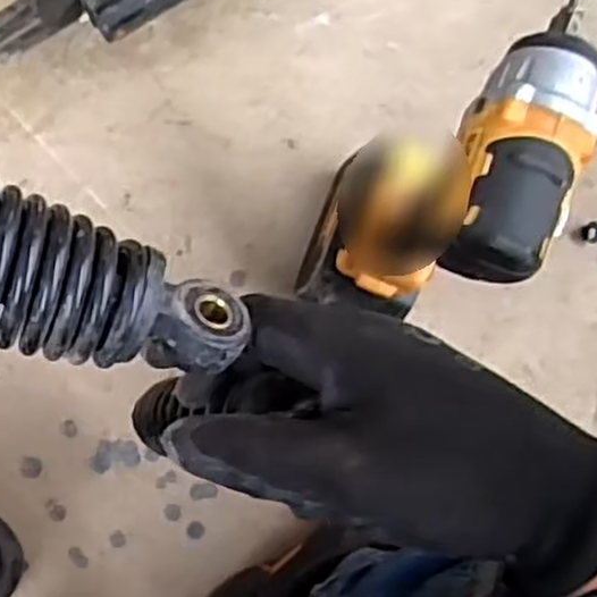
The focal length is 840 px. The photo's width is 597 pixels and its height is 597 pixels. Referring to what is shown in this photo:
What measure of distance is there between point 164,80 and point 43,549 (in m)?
0.382

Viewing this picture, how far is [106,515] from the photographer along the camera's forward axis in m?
0.630

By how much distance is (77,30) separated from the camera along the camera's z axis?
2.176 feet

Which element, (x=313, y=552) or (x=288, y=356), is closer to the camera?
(x=288, y=356)

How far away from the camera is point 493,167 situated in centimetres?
45.4

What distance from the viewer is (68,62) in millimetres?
656

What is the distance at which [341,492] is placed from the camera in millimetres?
266

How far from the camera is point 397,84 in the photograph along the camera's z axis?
724 mm

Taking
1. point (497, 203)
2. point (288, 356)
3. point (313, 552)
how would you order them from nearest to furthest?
point (288, 356), point (497, 203), point (313, 552)

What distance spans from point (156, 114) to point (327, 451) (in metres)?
0.466

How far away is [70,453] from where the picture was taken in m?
0.626

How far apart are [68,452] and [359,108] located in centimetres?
35.8

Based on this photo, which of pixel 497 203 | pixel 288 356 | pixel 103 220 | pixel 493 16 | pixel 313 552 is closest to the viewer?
pixel 288 356

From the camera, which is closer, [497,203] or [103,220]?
[497,203]

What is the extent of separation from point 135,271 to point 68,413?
401 millimetres

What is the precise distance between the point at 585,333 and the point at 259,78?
13.44 inches

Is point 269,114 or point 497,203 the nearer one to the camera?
point 497,203

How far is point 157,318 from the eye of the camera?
10.44 inches

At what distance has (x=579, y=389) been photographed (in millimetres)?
759

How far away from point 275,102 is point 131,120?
0.118 metres

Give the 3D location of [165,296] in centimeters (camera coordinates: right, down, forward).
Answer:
(-4.3, 0.0, 26.9)

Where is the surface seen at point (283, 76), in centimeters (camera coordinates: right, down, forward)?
(-1.8, -17.4, 71.0)

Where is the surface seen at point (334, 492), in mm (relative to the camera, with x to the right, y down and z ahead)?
(11, 62, 267)
